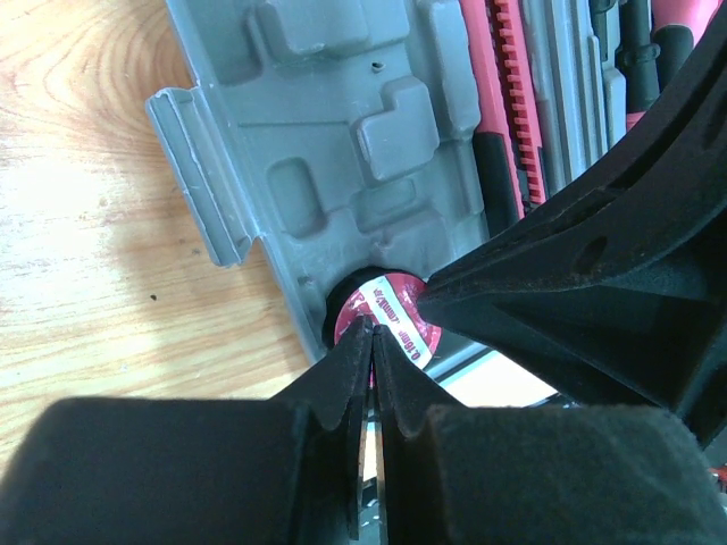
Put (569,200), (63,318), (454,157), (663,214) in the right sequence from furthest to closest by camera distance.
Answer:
(454,157) → (63,318) → (569,200) → (663,214)

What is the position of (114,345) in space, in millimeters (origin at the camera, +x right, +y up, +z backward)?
(-79, -21, -136)

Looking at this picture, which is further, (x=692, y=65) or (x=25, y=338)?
(x=25, y=338)

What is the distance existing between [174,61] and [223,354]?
9.2 centimetres

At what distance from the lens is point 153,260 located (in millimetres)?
135

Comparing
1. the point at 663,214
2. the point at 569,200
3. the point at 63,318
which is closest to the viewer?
the point at 663,214

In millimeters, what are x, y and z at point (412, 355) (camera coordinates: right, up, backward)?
(15, -28, -158)

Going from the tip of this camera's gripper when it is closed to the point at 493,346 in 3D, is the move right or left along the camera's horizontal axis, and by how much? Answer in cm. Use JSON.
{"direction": "right", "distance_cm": 4.0}

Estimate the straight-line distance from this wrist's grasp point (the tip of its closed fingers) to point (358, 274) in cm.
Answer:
2.0

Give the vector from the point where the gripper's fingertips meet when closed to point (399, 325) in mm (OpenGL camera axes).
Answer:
(11, 2, -3)

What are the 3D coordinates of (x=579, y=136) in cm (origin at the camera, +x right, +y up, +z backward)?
(8.0, 5.4, -16.9)

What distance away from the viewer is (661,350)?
0.331ft

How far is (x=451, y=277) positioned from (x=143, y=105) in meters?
0.103

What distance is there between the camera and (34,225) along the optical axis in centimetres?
12.0

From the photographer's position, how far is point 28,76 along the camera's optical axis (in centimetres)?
11.2

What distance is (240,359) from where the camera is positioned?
15.5 centimetres

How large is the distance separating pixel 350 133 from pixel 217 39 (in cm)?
4.6

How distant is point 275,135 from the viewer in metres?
0.133

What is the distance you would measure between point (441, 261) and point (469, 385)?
7.4 cm

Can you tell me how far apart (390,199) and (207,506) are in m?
0.136

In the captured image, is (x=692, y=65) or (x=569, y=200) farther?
(x=569, y=200)

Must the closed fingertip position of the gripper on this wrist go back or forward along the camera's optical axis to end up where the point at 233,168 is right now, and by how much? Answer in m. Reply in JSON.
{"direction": "back", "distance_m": 0.036}

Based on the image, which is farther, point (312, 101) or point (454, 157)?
point (454, 157)

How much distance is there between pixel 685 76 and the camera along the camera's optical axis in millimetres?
79

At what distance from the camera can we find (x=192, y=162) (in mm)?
97

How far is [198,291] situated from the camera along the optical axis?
143mm

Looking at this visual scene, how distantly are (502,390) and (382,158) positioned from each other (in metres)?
0.135
